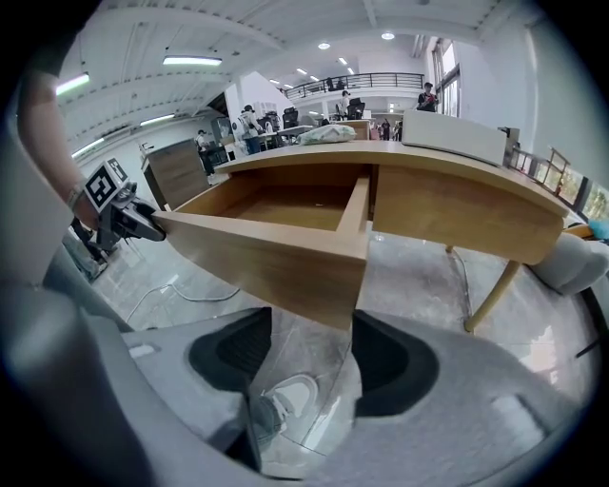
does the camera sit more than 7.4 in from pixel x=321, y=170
yes
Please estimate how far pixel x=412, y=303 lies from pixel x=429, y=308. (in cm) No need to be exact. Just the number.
7
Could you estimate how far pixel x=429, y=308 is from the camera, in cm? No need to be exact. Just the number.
38
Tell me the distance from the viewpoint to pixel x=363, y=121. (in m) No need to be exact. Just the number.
2.10
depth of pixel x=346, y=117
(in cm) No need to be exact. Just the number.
242
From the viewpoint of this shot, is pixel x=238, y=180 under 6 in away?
no
